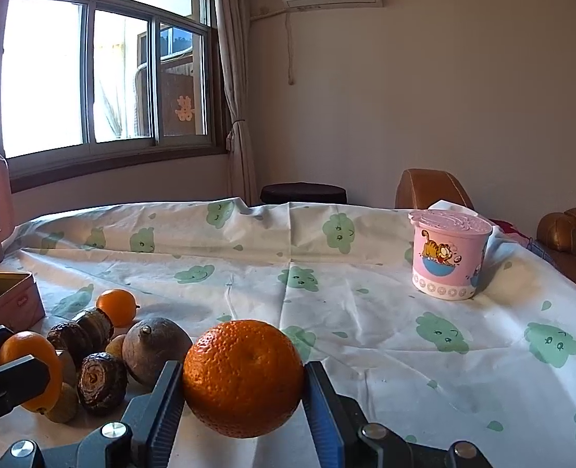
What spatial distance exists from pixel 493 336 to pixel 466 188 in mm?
2276

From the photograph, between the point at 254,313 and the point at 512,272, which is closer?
the point at 254,313

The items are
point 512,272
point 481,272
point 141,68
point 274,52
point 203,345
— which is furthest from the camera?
point 274,52

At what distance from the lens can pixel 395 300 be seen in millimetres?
320

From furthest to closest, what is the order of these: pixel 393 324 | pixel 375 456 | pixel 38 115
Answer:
pixel 38 115 → pixel 393 324 → pixel 375 456

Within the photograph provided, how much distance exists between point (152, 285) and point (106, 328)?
11.6cm

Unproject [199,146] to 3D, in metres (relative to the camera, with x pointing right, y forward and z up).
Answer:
(-0.606, 2.155, 0.640)

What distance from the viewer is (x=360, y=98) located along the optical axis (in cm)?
228.5

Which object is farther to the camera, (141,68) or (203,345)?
(141,68)

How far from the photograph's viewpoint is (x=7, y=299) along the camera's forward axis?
0.206m

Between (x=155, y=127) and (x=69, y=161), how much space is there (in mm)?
672

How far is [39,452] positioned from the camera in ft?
0.159

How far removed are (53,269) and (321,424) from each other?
440mm

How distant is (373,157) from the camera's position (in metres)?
2.365

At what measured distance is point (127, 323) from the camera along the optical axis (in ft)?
0.831

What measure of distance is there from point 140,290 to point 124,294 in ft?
0.214

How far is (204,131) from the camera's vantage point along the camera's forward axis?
228.1 centimetres

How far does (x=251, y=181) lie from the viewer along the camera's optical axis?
2484mm

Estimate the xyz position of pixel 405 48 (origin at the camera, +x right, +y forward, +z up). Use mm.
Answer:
(936, 2041, 1446)

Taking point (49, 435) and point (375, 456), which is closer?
point (375, 456)

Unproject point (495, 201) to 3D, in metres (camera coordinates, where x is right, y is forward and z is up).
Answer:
(1.596, 2.076, 0.311)

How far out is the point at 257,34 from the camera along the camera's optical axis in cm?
239.4

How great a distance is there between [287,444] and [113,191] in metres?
1.642
